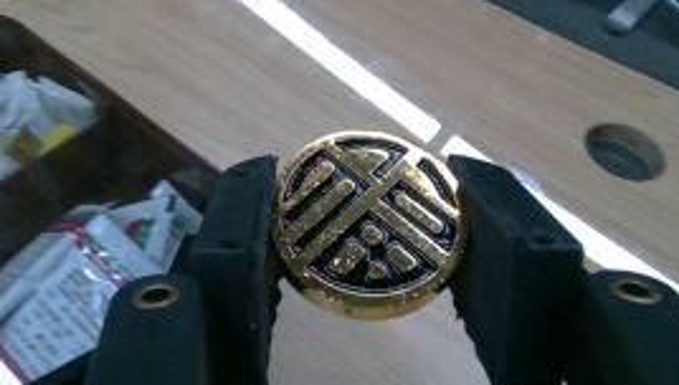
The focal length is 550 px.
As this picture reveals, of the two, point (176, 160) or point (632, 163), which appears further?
point (632, 163)

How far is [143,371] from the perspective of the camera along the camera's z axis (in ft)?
0.184

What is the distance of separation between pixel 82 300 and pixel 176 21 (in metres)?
0.260

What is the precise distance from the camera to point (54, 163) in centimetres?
25.9

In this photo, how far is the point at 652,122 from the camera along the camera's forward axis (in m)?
0.374

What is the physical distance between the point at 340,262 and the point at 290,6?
375 mm

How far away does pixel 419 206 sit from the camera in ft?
0.303

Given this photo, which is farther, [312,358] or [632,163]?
[632,163]

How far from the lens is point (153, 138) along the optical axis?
0.258 meters

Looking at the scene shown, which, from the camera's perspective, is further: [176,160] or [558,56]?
[558,56]

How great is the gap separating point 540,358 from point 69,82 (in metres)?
0.278

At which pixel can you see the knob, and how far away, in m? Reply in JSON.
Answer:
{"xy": [368, 226], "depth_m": 0.091}

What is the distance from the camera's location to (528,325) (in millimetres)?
76

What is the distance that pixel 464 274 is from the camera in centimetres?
9.2

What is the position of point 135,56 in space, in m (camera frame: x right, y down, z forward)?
(-0.144, -0.096, 0.377)

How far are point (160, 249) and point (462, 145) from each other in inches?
7.88

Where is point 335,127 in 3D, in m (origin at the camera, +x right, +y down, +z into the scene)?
(-0.003, -0.041, 0.350)

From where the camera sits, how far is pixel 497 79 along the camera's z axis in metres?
0.390
